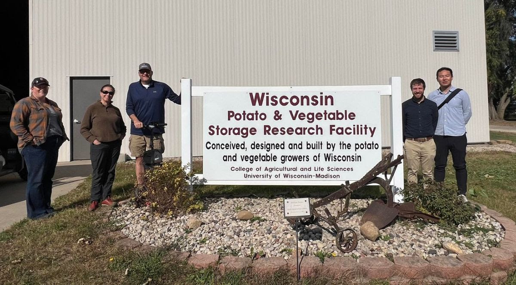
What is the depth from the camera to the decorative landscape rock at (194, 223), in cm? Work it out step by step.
Edge pixels: (186, 223), (202, 223)
Real span parallel to the image plane ≈ 17.5 cm
Span in the image = 202 - 186 = 16 px
Focal length ≈ 300 px
Distance = focal length × real span / span in the image = 300 × 17.5 / 16 = 328.1 cm
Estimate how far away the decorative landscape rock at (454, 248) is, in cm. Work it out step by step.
Edge pixels: (442, 244), (464, 253)
Real span parallel to the image plane ≈ 22.3 cm
Span in the image = √((464 - 442)² + (253 - 244)²) = 24 px
Distance = focal length × real span / span in the image = 300 × 22.3 / 24 = 278.8 cm
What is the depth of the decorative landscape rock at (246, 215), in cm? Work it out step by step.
Edge pixels: (237, 214), (254, 215)
Real span parallel to the image plane ≈ 20.5 cm
Span in the image = √((254 - 237)² + (215 - 214)²) = 17 px
Distance = focal length × real span / span in the image = 300 × 20.5 / 17 = 361.8 cm
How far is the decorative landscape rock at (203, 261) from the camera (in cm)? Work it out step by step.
Edge pixels: (187, 260), (218, 261)
Real span parallel to the image plane ≈ 27.0 cm
Span in the image = √((218 - 187)² + (261 - 260)²) = 31 px
Distance = focal length × real span / span in the image = 300 × 27.0 / 31 = 261.3 cm
